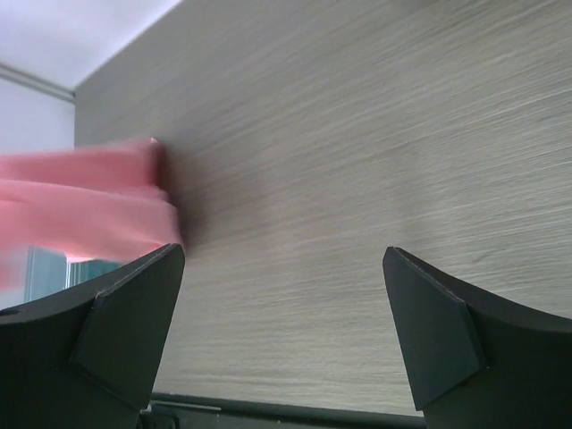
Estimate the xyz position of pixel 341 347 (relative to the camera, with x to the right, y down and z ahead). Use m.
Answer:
(0.063, 0.153, 0.401)

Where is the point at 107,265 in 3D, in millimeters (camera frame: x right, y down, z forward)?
(-354, 102, 686)

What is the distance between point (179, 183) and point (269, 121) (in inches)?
8.00

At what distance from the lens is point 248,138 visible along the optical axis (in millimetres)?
522

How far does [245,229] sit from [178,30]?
43.0cm

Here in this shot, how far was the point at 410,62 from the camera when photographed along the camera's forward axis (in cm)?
39.6

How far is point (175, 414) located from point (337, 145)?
473mm

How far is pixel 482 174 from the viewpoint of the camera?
341 millimetres

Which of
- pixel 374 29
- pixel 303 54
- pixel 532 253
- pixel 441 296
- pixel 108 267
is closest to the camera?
pixel 441 296

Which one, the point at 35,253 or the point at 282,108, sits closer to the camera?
the point at 282,108

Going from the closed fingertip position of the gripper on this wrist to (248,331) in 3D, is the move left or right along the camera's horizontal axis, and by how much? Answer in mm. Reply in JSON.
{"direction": "left", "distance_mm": 51}

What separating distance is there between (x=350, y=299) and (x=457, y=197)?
159 mm

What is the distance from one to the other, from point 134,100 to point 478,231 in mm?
676

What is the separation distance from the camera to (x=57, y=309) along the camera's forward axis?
3.10 inches

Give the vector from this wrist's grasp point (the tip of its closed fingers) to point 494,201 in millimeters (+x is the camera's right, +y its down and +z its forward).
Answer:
(201, -30, 183)

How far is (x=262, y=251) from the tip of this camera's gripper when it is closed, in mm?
336

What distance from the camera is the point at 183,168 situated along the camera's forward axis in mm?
599

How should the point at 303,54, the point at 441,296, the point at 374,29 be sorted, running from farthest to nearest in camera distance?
the point at 303,54 > the point at 374,29 > the point at 441,296

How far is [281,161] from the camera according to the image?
1.581 ft

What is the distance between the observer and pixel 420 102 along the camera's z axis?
38.4 centimetres

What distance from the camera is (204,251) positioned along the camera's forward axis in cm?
54.6

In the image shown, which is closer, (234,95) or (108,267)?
(234,95)

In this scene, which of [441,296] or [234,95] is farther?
[234,95]

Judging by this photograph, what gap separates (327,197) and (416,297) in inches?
12.81

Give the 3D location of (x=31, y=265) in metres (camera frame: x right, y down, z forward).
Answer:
(-0.536, 0.109, 0.726)

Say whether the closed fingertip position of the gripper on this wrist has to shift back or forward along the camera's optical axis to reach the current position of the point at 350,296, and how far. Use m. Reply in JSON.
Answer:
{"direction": "forward", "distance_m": 0.253}

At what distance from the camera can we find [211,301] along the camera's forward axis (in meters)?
0.525
